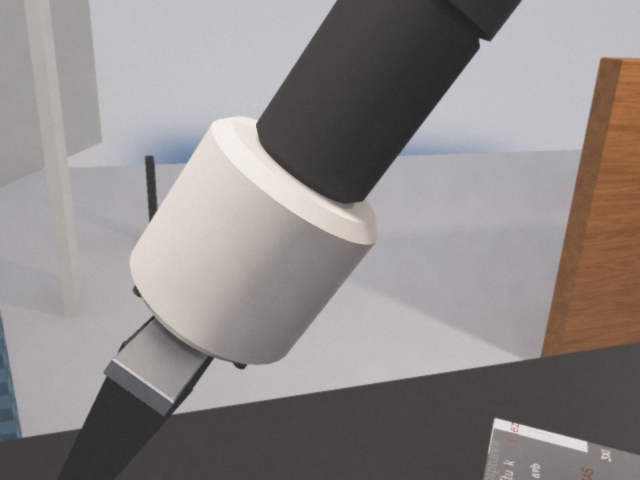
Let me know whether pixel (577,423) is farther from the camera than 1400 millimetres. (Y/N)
N
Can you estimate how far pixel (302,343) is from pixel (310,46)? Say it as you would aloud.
two thousand thirty-one millimetres
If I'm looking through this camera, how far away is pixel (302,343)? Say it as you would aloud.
two thousand one hundred fifty-two millimetres
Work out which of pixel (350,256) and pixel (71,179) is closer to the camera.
pixel (350,256)
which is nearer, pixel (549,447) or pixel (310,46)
pixel (310,46)
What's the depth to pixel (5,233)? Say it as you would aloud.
three thousand thirty-two millimetres
